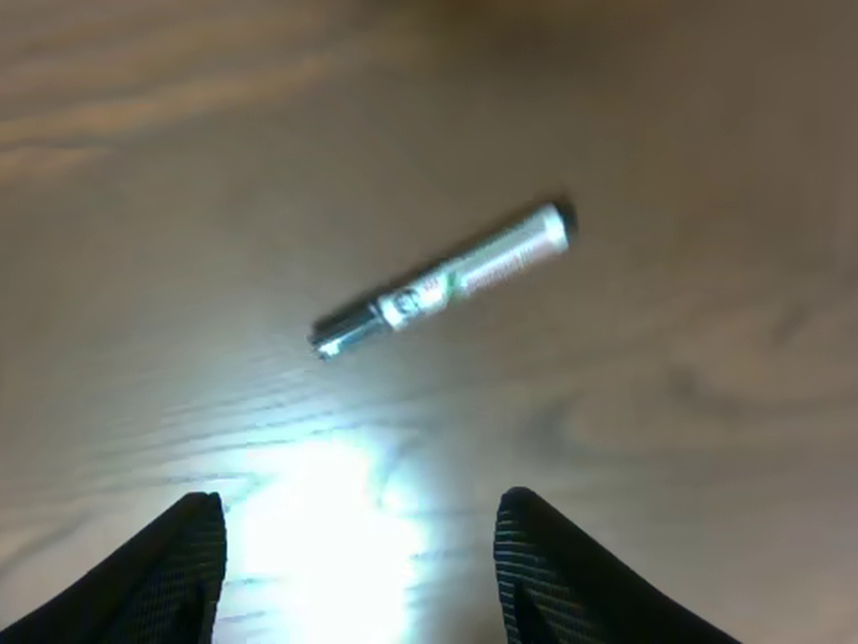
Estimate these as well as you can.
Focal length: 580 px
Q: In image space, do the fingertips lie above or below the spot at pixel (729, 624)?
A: Above.
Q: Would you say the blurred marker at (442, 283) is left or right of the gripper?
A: Right.
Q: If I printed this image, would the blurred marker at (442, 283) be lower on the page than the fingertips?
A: No.
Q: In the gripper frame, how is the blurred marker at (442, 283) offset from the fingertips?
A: Right by 0.039 m / down by 0.027 m / forward by 0.184 m.
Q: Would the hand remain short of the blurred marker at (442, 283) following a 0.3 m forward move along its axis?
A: No.
